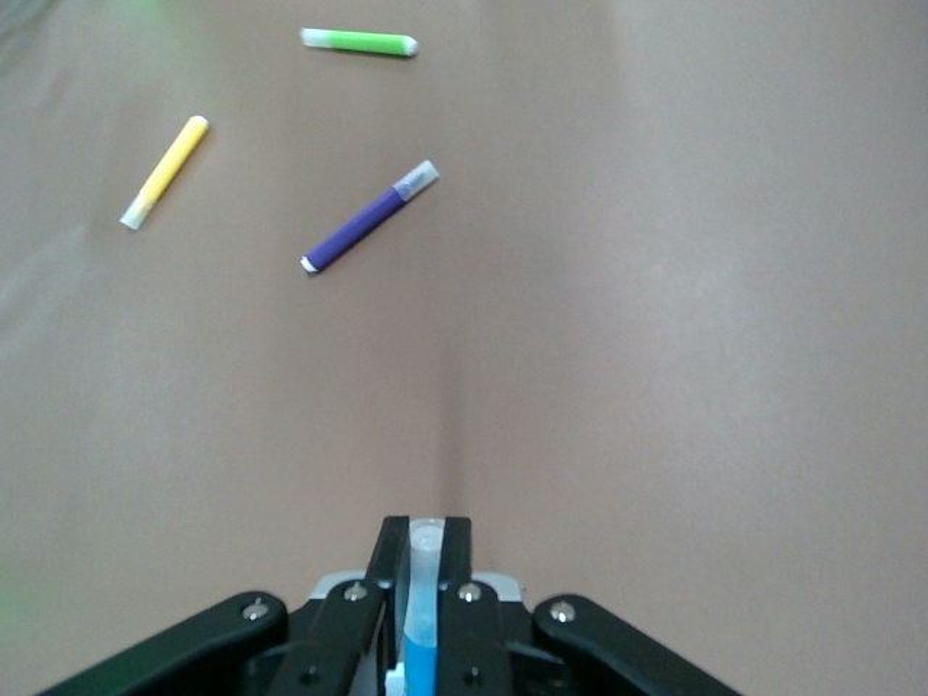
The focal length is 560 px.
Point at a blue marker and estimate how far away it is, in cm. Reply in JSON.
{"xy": [424, 174], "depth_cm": 44.9}
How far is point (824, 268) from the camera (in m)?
0.337
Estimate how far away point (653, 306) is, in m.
0.362
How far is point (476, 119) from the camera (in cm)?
46.0
